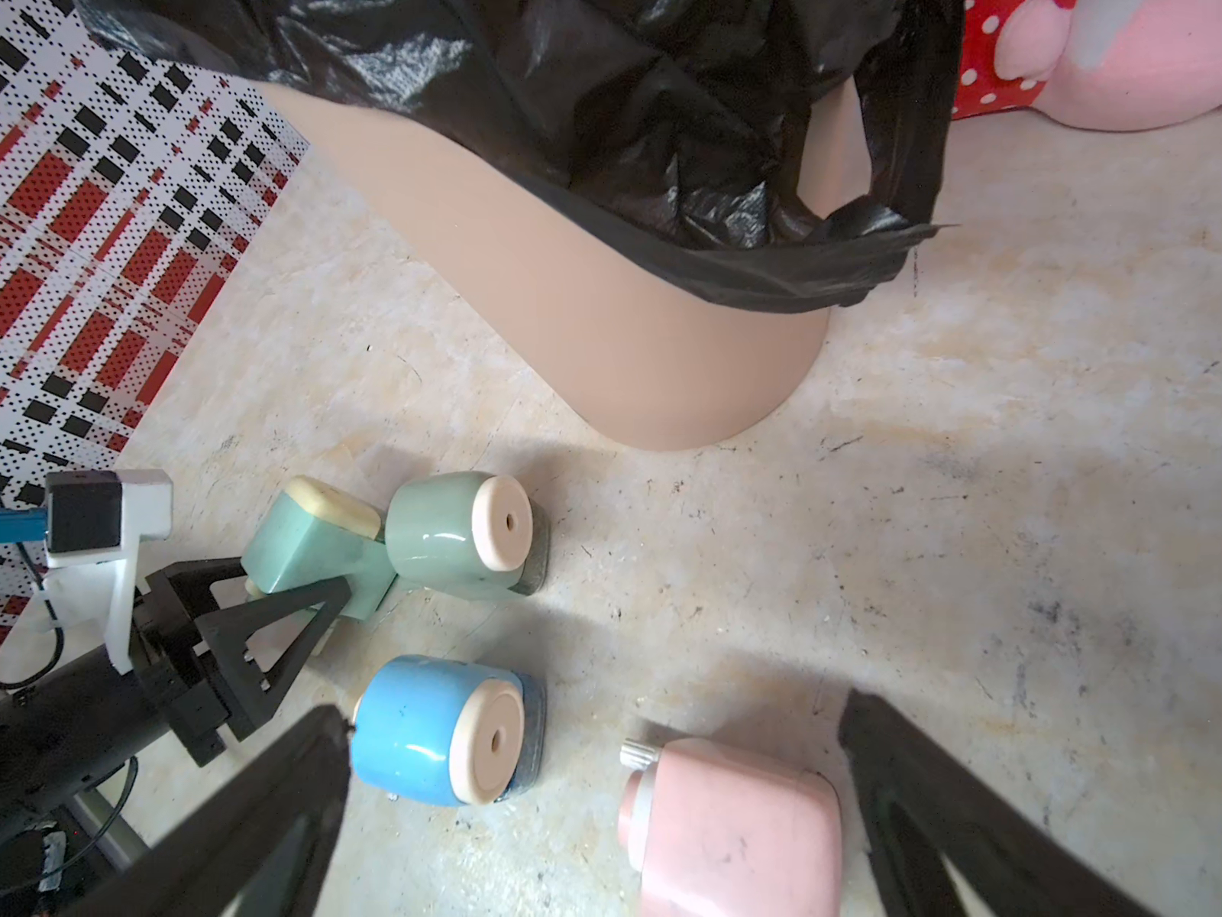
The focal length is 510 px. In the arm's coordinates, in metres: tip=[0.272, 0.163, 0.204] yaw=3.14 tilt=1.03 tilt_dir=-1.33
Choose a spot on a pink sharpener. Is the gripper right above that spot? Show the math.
Pink sharpener: at (732, 827)
Where the gripper would land: (710, 757)
Gap right in the image ≈ 0.006 m
Gap up in the image ≈ -0.020 m
Image right, in the arm's axes = (cos(yaw), sin(yaw)) = (cos(3.14), sin(3.14)) = (-1.000, 0.002)
Image up, in the arm's axes = (-sin(yaw), cos(yaw)) = (-0.002, -1.000)
Move = gap right × image right + gap up × image up = 0.006 × (-1.000, 0.002) + (-0.020) × (-0.002, -1.000) = (-0.006, 0.020) m
Target = tip + move = (0.272, 0.163) + (-0.006, 0.020) = (0.266, 0.183) m
Length of the move = √((-0.006)² + 0.020²) = 0.021 m
Lined up (within 0.02 m)? 0.021 ≥ 0.02, so no
